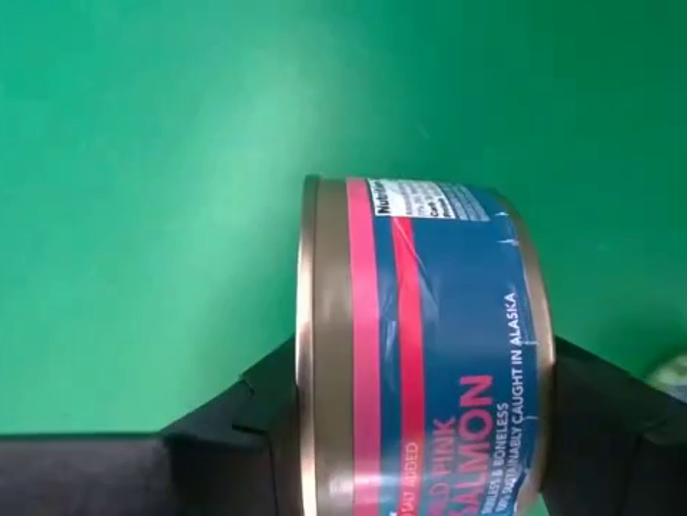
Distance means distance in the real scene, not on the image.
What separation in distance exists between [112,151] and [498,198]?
0.142 meters

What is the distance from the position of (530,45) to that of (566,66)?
0.055 feet

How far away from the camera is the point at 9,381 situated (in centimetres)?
17.4

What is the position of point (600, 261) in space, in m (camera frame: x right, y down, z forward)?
(0.105, 0.002, 0.181)

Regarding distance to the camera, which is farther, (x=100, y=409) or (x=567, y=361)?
(x=100, y=409)

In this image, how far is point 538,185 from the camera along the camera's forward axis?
178mm

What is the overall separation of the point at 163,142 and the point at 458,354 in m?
0.143

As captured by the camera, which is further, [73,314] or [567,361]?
[73,314]

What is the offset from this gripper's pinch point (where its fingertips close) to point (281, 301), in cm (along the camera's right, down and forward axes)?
(-4.1, -0.4, 7.0)

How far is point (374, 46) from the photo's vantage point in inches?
6.86

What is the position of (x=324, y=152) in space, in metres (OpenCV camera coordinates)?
(-0.007, -0.039, 0.176)

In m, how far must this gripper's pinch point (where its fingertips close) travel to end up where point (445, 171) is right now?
0.090

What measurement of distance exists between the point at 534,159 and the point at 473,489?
0.454ft

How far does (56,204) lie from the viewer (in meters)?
0.172

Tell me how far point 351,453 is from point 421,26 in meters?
0.158

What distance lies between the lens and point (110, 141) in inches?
6.80

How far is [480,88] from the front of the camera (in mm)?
176

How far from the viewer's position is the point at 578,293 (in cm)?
18.2

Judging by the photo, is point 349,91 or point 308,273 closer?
point 308,273

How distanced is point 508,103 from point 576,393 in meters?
0.137

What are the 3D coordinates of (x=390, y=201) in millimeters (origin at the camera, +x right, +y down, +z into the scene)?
(9, -11, 87)

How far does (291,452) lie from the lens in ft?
0.226

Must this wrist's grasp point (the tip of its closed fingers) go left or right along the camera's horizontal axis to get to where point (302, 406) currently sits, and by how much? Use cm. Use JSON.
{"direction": "left", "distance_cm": 2.4}

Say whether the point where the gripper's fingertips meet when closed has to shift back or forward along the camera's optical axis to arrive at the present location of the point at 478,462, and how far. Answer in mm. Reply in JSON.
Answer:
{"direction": "back", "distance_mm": 34}

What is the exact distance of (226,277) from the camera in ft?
0.581
